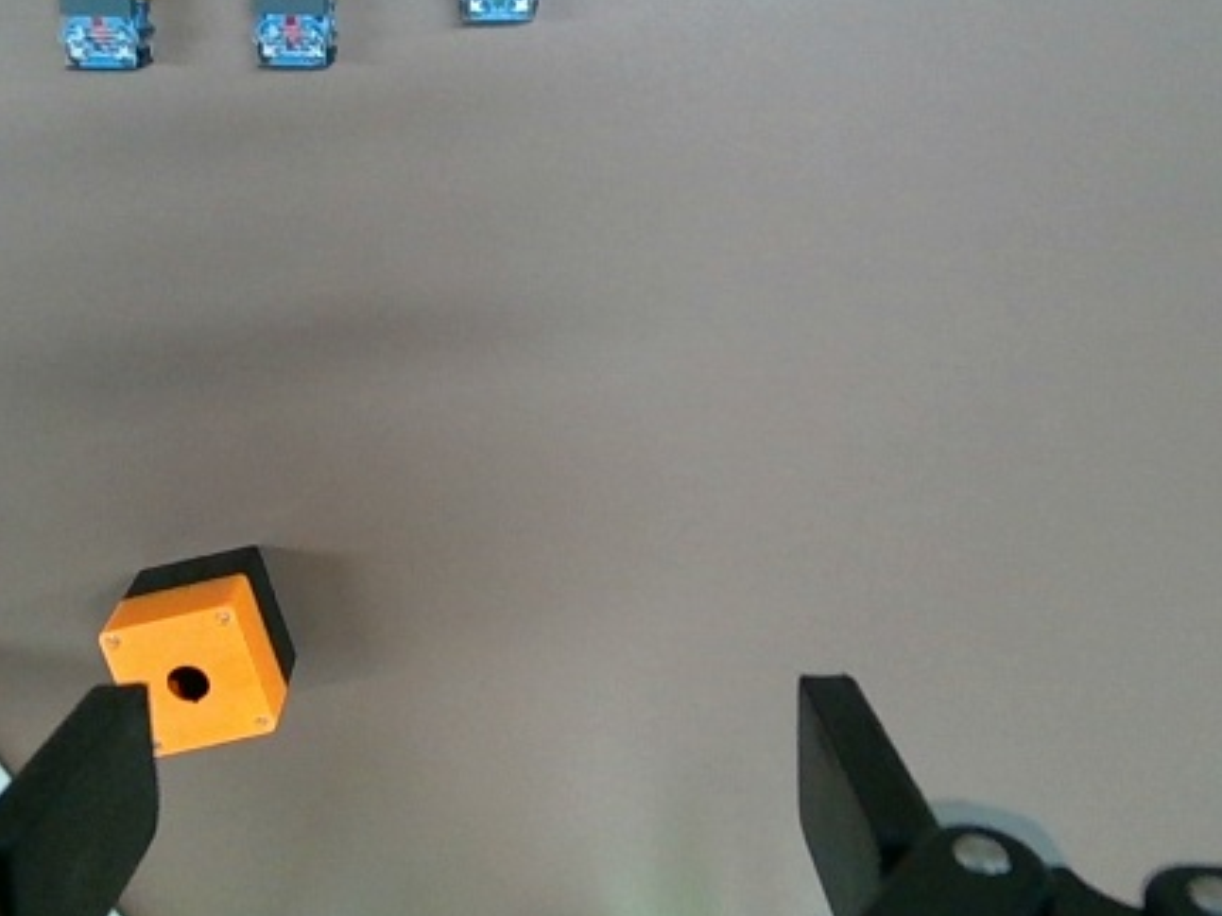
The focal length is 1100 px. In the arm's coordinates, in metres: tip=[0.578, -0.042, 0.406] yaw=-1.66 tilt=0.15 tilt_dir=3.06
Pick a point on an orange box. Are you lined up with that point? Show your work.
Orange box: at (197, 633)
Where the gripper would land: (516, 202)
Gap right in the picture: about -0.165 m
Gap up in the picture: about -0.207 m
Picture right, in the arm's axes = (cos(yaw), sin(yaw)) = (cos(-1.66), sin(-1.66)) = (-0.089, -0.996)
Picture up, in the arm's axes = (-sin(yaw), cos(yaw)) = (0.996, -0.089)
Move = gap right * picture right + gap up * picture up = -0.165 * (-0.089, -0.996) + (-0.207) * (0.996, -0.089) = (-0.191, 0.183) m
Target = tip + move = (0.578, -0.042) + (-0.191, 0.183) = (0.387, 0.141) m
Distance to move = sqrt((-0.191)^2 + 0.183^2) = 0.265 m
Lined up (within 0.02 m)? 0.265 >= 0.02, so no
